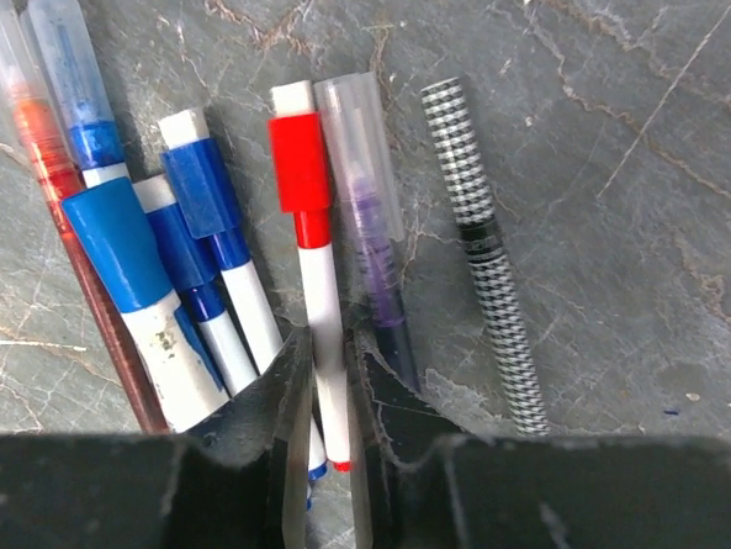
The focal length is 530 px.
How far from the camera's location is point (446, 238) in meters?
0.147

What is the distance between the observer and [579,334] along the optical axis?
6.07 inches

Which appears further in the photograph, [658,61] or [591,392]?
[591,392]

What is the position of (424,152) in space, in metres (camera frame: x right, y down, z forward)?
(0.015, -0.032, 0.140)

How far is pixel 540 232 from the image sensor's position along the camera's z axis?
146 millimetres

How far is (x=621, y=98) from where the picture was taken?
0.135m

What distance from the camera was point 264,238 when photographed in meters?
0.148

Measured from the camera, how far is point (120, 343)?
15.0cm

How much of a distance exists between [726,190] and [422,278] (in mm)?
80

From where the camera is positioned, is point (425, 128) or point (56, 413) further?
point (56, 413)

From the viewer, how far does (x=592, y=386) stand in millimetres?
159

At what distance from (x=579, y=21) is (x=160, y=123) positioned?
4.09 inches

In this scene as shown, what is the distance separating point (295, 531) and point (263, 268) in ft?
0.253

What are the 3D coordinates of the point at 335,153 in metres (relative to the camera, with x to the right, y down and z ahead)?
(-0.008, -0.030, 0.133)

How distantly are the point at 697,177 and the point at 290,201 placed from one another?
104 mm

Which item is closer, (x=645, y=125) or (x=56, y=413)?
(x=645, y=125)

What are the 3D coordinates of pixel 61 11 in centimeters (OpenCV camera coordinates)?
(-7.4, -6.4, 12.4)

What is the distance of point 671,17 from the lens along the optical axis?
0.425 ft

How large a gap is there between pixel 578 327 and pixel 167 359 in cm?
11.3

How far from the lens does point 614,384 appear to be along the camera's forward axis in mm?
159

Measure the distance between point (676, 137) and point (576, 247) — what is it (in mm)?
35
